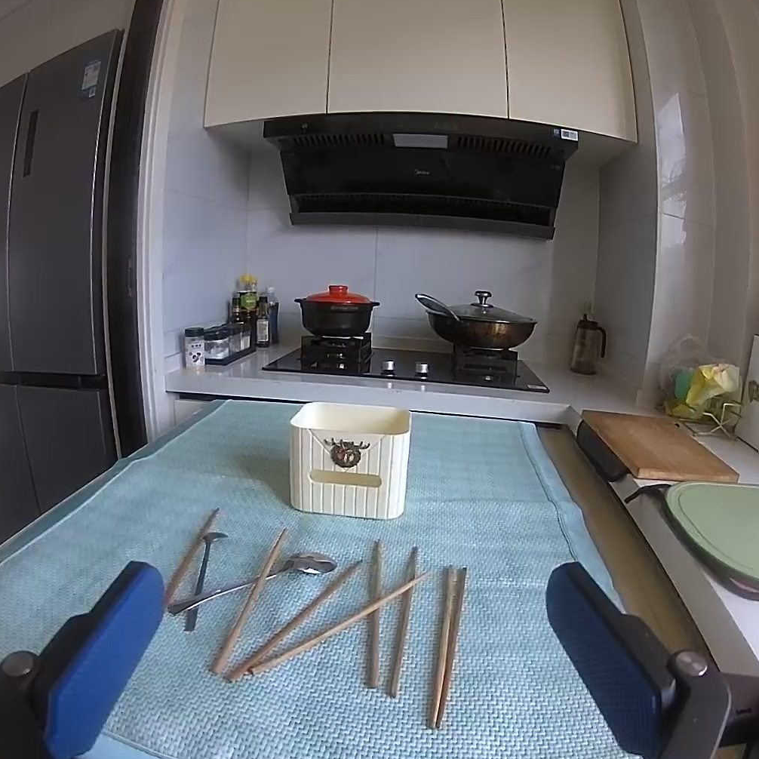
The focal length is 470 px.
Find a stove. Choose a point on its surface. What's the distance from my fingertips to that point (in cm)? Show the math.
Where the fingertips would meet: at (357, 555), depth ≈ 12.9 cm
Stove: at (321, 356), depth ≈ 133.4 cm
Forward = object depth − fingertip depth = 133.4 − 12.9 = 120.5 cm
Right of the fingertips ≈ -9.7 cm
Down from the fingertips ≈ -24.2 cm
Distance = √(forward² + right² + down²) = √(120.5² + (-9.7)² + (-24.2)²) = 123.3 cm
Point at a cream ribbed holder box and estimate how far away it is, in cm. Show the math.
Pixel: (350, 454)
Edge pixels: (290, 455), (407, 464)
Apparent size = √((407 − 290)² + (464 − 455)²) = 117 px
Physical size ≈ 15.7 cm
Distance = focal length × physical size ÷ apparent size = 470 × 15.7 ÷ 117 = 63.1 cm
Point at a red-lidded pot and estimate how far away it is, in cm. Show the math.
Pixel: (337, 311)
Edge pixels: (302, 311), (372, 309)
Apparent size = √((372 − 302)² + (311 − 309)²) = 70 px
Physical size ≈ 20.5 cm
Distance = focal length × physical size ÷ apparent size = 470 × 20.5 ÷ 70 = 137.6 cm
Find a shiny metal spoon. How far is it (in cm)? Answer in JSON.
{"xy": [312, 563], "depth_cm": 52.4}
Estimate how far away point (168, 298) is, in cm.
114.8
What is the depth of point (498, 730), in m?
0.30
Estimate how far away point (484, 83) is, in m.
0.97
